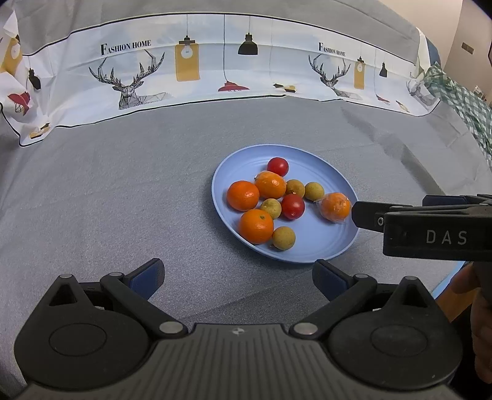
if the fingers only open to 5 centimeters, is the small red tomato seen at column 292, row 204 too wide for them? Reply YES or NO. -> NO
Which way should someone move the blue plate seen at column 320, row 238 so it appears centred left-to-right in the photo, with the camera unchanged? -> left
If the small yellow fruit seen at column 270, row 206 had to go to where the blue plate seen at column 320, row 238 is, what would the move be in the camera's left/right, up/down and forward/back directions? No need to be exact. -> right 6 centimeters, down 4 centimeters and forward 1 centimeter
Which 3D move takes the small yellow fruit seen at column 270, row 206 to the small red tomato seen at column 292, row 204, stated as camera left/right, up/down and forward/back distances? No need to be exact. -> right 3 centimeters, up 0 centimeters and forward 0 centimeters
